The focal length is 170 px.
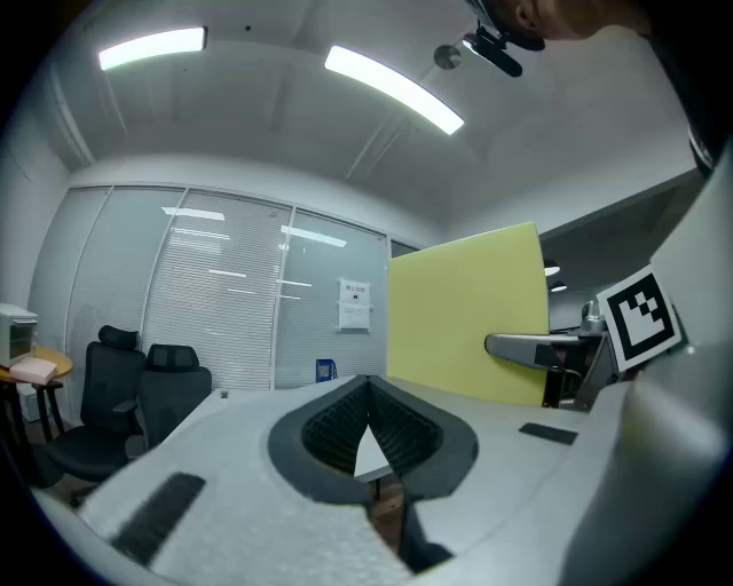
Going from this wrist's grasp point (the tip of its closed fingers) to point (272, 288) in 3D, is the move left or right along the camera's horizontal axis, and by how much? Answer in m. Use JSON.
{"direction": "left", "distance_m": 0.769}

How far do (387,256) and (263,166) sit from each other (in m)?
1.692

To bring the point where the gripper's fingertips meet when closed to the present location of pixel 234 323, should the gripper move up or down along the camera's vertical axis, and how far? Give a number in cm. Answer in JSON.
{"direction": "down", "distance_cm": 18.2}

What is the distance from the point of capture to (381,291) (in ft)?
5.944

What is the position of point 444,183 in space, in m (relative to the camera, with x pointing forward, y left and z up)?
(2.519, -1.336, 1.852)

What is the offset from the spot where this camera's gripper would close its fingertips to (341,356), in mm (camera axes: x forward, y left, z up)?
(1344, 225, -516)

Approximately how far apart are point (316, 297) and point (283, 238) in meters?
0.607

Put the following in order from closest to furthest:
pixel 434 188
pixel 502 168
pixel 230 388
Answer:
pixel 230 388 → pixel 502 168 → pixel 434 188

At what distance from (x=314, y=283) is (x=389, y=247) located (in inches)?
39.22

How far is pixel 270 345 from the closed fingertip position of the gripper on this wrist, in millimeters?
1357

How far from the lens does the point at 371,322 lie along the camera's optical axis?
5.495 ft

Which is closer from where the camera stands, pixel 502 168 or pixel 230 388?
pixel 230 388

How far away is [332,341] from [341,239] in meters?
1.006

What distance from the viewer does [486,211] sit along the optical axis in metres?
2.001

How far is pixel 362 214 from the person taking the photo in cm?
191.3

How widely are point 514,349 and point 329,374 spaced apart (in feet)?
2.850

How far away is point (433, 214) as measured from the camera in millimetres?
2687

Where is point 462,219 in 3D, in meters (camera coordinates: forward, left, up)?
(2.357, -1.475, 1.127)

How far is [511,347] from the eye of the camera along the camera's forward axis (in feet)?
0.519

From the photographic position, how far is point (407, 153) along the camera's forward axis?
2006 mm

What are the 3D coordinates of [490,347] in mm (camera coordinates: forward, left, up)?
(182, -154, -69)

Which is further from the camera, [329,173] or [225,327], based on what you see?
[329,173]

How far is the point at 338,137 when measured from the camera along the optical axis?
5.615 ft

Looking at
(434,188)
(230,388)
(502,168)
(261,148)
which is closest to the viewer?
(230,388)

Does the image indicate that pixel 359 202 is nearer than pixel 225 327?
No

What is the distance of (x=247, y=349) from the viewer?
1101 millimetres

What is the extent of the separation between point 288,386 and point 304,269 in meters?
0.979
